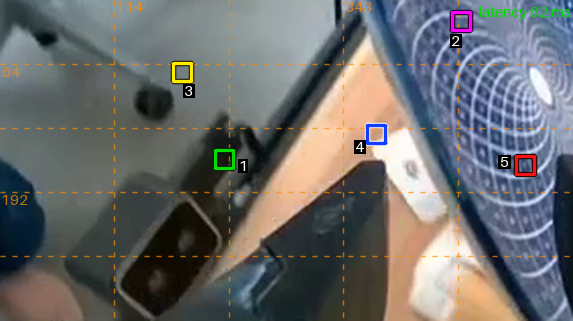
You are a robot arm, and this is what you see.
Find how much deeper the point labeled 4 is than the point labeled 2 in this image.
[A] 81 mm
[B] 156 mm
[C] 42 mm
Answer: [B] 156 mm
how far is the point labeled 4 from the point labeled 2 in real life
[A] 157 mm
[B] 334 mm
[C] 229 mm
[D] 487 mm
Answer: [A] 157 mm
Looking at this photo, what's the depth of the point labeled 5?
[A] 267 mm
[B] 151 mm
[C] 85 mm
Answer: [B] 151 mm
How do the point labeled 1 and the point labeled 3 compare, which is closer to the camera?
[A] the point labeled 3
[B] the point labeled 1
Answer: [B] the point labeled 1
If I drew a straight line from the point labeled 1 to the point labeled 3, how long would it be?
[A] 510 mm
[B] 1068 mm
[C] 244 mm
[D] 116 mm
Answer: [B] 1068 mm
